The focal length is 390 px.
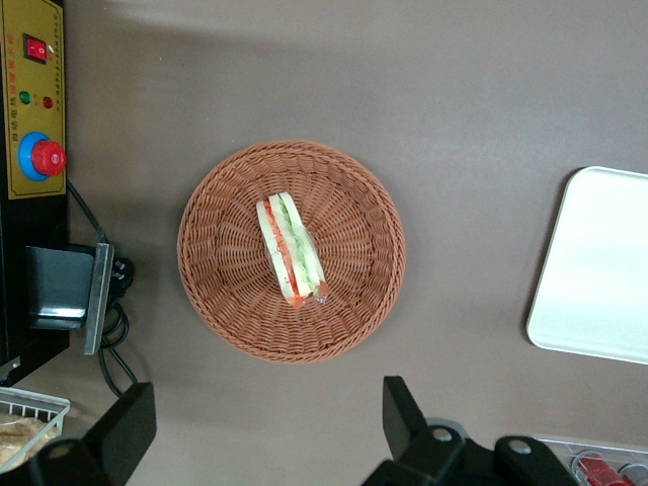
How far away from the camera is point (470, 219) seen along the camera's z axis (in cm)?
54.6

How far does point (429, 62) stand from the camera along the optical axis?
1.654 ft

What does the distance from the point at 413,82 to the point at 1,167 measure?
488 mm

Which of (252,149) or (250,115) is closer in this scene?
(252,149)

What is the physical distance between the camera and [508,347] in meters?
0.58

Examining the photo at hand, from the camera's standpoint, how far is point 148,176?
539mm

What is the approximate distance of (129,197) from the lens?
54.5 centimetres

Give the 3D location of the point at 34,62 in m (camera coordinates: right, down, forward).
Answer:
(-0.334, -0.213, 0.448)

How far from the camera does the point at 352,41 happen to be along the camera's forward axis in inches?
19.71

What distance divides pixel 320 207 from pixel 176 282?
23.9 cm

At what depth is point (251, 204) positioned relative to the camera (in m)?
0.53

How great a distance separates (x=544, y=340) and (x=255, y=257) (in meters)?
0.44

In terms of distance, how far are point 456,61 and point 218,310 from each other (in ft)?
1.49

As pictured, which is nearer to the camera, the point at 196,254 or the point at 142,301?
the point at 196,254

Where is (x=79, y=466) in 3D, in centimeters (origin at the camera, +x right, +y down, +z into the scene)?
(-5.9, 5.2, 9.2)

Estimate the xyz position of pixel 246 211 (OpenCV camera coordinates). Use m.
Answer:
(-0.108, -0.050, 0.529)

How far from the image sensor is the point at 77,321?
51.4cm

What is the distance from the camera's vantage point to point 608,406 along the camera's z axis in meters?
0.60

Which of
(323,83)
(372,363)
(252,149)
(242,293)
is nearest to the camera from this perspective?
(252,149)

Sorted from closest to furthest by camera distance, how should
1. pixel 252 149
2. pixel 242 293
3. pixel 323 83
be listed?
1. pixel 252 149
2. pixel 323 83
3. pixel 242 293

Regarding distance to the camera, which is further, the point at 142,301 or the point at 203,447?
the point at 203,447

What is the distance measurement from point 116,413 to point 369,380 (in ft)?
1.71

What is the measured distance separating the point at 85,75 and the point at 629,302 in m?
0.81
